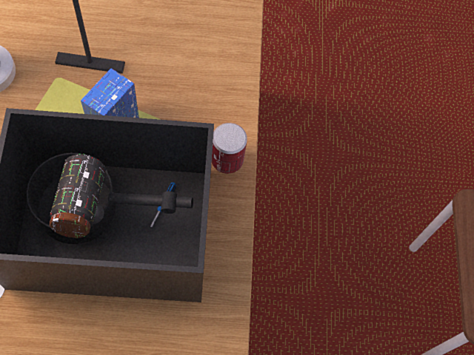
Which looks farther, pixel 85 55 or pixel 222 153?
pixel 85 55

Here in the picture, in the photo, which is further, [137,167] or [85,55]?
[85,55]

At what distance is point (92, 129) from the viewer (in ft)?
4.455

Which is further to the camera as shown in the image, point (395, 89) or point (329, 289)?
point (395, 89)

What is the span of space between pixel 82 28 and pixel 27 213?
41.6 cm

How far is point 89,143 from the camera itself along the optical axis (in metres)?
1.417

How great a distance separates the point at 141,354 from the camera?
136.0 cm

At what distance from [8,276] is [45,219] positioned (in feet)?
0.606

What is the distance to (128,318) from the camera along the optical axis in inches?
54.63

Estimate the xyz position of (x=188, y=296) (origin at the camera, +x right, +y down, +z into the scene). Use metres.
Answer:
(-0.097, 0.237, 1.366)

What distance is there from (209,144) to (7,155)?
0.388m

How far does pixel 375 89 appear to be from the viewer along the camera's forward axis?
2.604 m

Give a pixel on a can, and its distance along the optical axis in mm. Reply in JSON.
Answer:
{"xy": [229, 148], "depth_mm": 1434}

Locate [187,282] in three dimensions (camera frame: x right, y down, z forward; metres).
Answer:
(-0.093, 0.196, 1.274)

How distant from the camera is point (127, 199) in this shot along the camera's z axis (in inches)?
54.35

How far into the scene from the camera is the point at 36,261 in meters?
1.198

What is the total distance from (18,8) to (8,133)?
0.504m

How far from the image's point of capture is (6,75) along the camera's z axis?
5.111 feet
